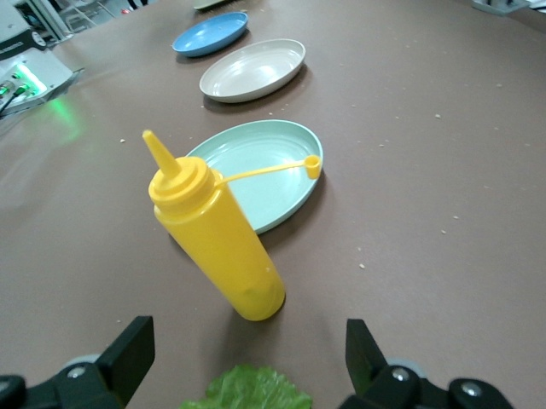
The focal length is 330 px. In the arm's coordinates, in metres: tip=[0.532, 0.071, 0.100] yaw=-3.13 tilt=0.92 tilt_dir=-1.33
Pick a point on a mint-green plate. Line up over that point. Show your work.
Mint-green plate: pixel (270, 198)
Where the gripper would land: (303, 385)
Gap right in the picture ≈ -0.023 m
Gap up in the picture ≈ 0.193 m
Picture right, in the arm's axes = (cos(yaw), sin(yaw)) = (cos(-3.13), sin(-3.13)) = (-1.000, -0.012)
Picture up, in the arm's axes = (-sin(yaw), cos(yaw)) = (0.012, -1.000)
Move = gap right × picture right + gap up × picture up = -0.023 × (-1.000, -0.012) + 0.193 × (0.012, -1.000) = (0.025, -0.193) m
New position = tip + move = (0.532, 0.071) + (0.025, -0.193) = (0.557, -0.122) m
Length of the move = √(0.025² + (-0.193)²) = 0.195 m
Lined up before the move (within 0.02 m)? 0.195 ≥ 0.02, so no
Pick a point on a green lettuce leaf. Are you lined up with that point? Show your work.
Green lettuce leaf: pixel (245, 387)
Where the gripper would land: (303, 385)
Gap right in the picture ≈ -0.042 m
Gap up in the picture ≈ 0.000 m
Picture right, in the arm's axes = (cos(yaw), sin(yaw)) = (cos(-3.13), sin(-3.13)) = (-1.000, -0.012)
Picture up, in the arm's axes = (-sin(yaw), cos(yaw)) = (0.012, -1.000)
Move = gap right × picture right + gap up × picture up = -0.042 × (-1.000, -0.012) + 0.000 × (0.012, -1.000) = (0.042, 0.001) m
New position = tip + move = (0.532, 0.071) + (0.042, 0.001) = (0.574, 0.072) m
Length of the move = √(0.042² + 0.001²) = 0.042 m
Lined up (within 0.02 m)? 0.042 ≥ 0.02, so no
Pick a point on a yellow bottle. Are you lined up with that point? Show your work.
Yellow bottle: pixel (198, 209)
Where the gripper would land: (303, 385)
Gap right in the picture ≈ -0.023 m
Gap up in the picture ≈ 0.057 m
Picture right, in the arm's axes = (cos(yaw), sin(yaw)) = (cos(-3.13), sin(-3.13)) = (-1.000, -0.012)
Picture up, in the arm's axes = (-sin(yaw), cos(yaw)) = (0.012, -1.000)
Move = gap right × picture right + gap up × picture up = -0.023 × (-1.000, -0.012) + 0.057 × (0.012, -1.000) = (0.024, -0.057) m
New position = tip + move = (0.532, 0.071) + (0.024, -0.057) = (0.556, 0.014) m
Length of the move = √(0.024² + (-0.057)²) = 0.062 m
Lined up (within 0.02 m)? 0.062 ≥ 0.02, so no
